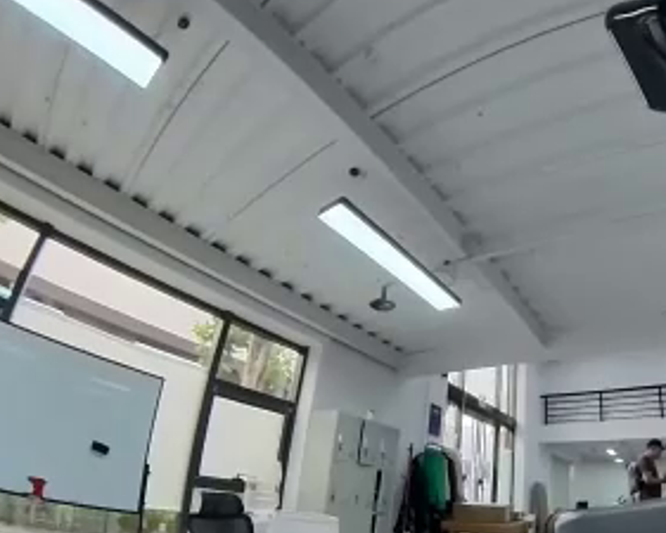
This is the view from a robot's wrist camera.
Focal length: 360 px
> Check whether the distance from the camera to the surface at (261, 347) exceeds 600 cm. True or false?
False
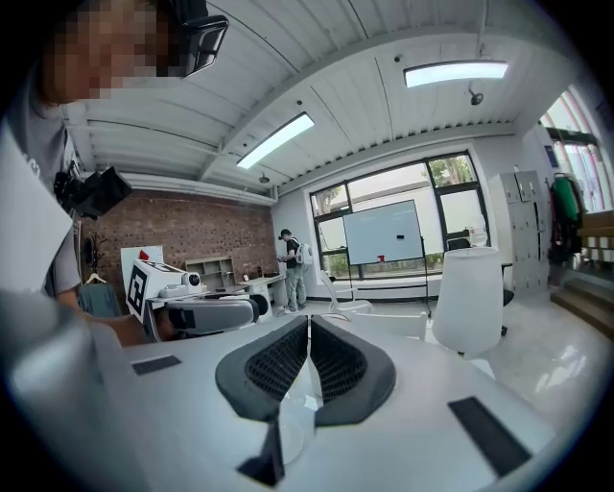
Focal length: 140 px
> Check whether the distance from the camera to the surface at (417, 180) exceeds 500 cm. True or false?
False
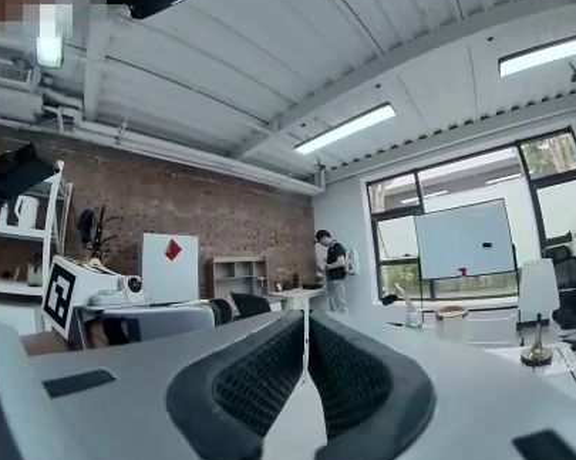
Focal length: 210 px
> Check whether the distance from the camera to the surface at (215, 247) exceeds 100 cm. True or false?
True
